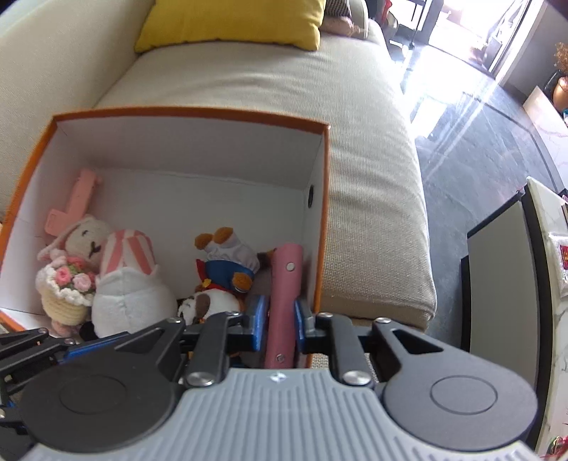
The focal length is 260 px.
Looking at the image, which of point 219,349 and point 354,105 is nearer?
point 219,349

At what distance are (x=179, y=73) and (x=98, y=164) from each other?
0.24 meters

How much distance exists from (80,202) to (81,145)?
0.226ft

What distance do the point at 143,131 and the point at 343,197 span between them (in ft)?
0.76

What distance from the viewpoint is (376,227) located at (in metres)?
0.29

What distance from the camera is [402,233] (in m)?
0.30

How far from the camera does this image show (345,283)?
0.27m

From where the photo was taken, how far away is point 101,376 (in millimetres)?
49

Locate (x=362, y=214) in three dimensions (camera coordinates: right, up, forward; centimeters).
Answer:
(10.2, 2.6, 29.8)

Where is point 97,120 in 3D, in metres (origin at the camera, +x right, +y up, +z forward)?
(-0.181, 0.117, 0.198)

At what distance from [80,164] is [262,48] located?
395 millimetres

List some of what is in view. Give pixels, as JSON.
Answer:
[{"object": "upright pink case", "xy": [284, 283]}]

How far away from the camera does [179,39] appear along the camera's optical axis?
1.443 ft

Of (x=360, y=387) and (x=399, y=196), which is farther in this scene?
(x=399, y=196)

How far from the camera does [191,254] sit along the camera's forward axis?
9.73 inches

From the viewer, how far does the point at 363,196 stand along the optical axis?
305mm

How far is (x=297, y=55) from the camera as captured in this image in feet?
1.34

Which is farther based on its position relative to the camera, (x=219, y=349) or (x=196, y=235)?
(x=196, y=235)
